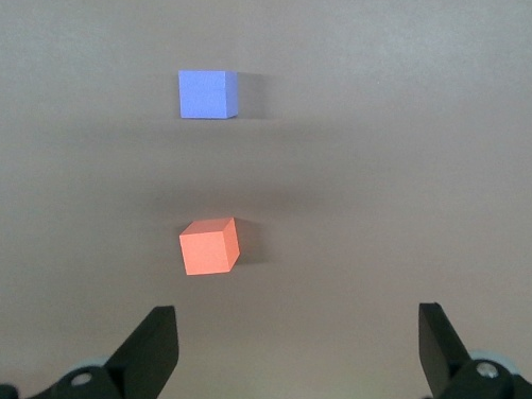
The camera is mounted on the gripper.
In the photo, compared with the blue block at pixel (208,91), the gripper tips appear lower.
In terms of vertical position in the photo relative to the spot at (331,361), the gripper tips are further up.
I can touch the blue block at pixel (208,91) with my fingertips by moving 13.3 centimetres to the left, 10.6 centimetres up and 36.9 centimetres forward.
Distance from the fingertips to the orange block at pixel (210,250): 43.2 centimetres.
